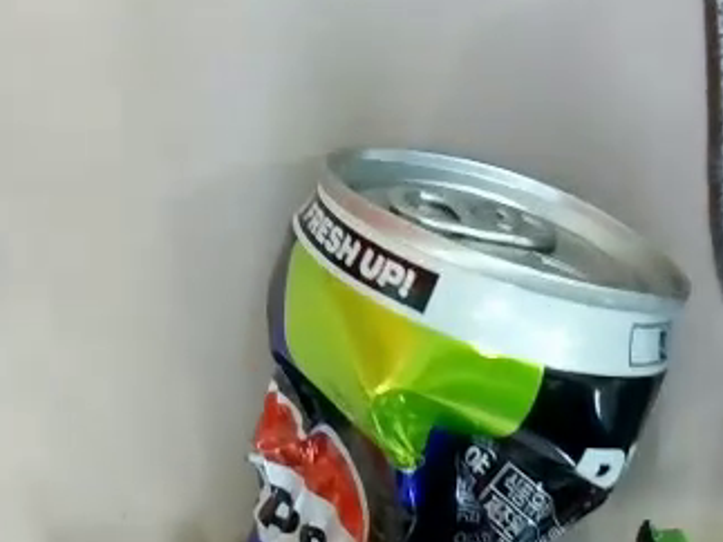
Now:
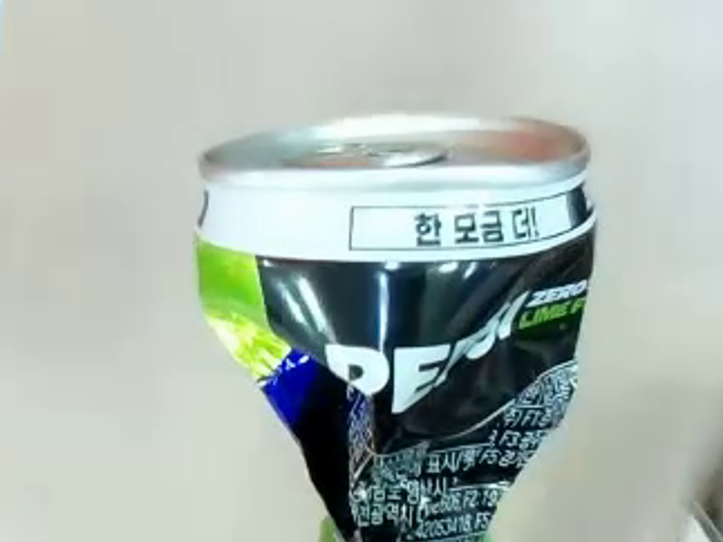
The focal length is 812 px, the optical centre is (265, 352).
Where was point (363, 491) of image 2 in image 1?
moved
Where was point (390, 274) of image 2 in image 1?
moved
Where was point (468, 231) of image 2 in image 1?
moved
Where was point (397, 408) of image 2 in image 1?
moved
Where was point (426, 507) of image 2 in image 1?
moved
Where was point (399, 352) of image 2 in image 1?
moved
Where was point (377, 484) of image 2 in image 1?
moved
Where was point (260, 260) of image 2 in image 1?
moved
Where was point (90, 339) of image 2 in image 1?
out of view
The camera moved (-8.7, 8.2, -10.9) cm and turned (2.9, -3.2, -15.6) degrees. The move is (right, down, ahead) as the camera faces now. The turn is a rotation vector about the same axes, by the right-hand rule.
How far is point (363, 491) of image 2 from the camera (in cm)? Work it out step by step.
In image 1: it moved, so can't triangulate
Depth by eye ≈ 9.5 cm
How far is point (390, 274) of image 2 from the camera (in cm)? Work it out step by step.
In image 1: it moved, so can't triangulate
Depth by eye ≈ 8.4 cm
